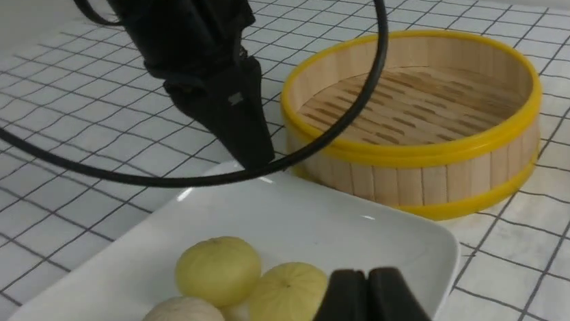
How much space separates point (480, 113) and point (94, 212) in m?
0.342

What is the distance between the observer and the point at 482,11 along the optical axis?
79.4cm

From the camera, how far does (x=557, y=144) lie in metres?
0.525

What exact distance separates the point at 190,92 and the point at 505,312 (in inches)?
9.34

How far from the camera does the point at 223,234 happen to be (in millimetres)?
487

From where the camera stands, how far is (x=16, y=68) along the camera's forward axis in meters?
0.881

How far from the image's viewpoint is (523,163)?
478 mm

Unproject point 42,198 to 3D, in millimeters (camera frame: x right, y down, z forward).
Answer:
(-220, 35, 592)

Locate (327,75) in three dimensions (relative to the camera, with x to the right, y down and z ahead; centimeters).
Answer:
(3.9, -7.9, 57.2)

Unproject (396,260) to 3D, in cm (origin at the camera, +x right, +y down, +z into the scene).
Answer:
(7.8, 7.0, 42.8)

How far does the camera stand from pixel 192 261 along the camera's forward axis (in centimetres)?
40.2

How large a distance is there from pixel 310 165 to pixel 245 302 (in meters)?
0.129

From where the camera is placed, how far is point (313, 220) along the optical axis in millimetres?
482

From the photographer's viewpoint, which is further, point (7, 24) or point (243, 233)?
point (7, 24)

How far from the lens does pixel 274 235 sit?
18.75 inches

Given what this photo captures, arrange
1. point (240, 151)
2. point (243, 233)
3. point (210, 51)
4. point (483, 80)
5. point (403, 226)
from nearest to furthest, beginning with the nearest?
point (210, 51) < point (240, 151) < point (403, 226) < point (243, 233) < point (483, 80)

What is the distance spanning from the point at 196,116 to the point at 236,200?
0.527 feet

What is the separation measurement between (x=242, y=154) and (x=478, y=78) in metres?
0.274

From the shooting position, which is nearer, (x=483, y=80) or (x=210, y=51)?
(x=210, y=51)

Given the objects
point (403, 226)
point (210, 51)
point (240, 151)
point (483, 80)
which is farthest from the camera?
point (483, 80)

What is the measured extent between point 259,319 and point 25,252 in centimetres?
24.9

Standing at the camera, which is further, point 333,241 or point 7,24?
point 7,24

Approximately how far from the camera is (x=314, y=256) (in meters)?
0.449
